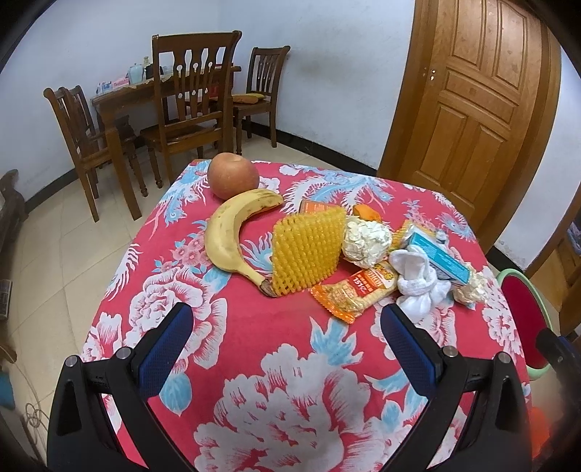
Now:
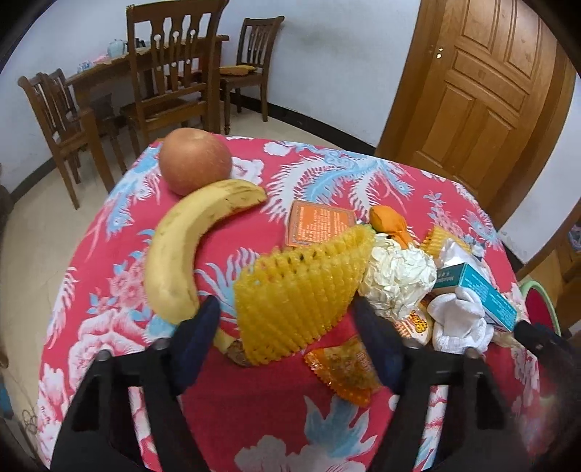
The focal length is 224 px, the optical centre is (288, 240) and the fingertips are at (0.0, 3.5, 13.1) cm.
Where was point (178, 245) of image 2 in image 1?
[230, 224]
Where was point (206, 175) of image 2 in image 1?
[243, 185]
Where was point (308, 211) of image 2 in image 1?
[311, 205]
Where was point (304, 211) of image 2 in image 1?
[308, 205]
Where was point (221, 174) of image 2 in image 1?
[253, 185]
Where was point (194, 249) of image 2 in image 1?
[238, 229]
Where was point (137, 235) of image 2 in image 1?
[191, 223]
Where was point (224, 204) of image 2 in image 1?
[257, 203]
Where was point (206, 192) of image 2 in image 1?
[245, 195]
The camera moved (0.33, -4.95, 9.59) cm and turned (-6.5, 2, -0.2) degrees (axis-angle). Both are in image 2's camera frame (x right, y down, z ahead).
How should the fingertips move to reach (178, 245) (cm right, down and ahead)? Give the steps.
Same point in image 1: (230, 224)
Lens distortion: small
Without the rotation = (230, 224) rotated by (6.5, -2, 0.2) degrees = (221, 198)
Parallax in y = 198 − 245 = -47 px
Pixels from centre = 198 − 240 = -42 px
Depth = (focal length × move down − pixels from centre × move ahead) ÷ parallax = (224 × (-4.95) − (-42) × 9.59) ÷ (-47) = (-1108.8 − (-402.78)) ÷ (-47) = -706.02 ÷ (-47) = 15.0 cm
Right of the camera ≈ -8.1 cm
Down from the camera ≈ 0.4 cm
From the fingertips = (right, down, depth) − fingertips = (-8.1, 0.4, 15.0) − (0.0, 3.5, 13.1) = (-8.1, -3.1, 1.9) cm
Would the fingertips close on that exact spot? no
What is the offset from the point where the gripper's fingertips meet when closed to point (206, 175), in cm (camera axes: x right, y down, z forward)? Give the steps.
Same point in image 1: (243, 185)
Lens distortion: too large to triangulate
Estimated depth ≈ 18.5 cm
Right of the camera ≈ -7.4 cm
Down from the camera ≈ -5.9 cm
From the fingertips = (right, down, depth) − fingertips = (-7.4, -5.9, 18.5) − (0.0, 3.5, 13.1) = (-7.4, -9.4, 5.4) cm
Would the fingertips close on that exact spot? no
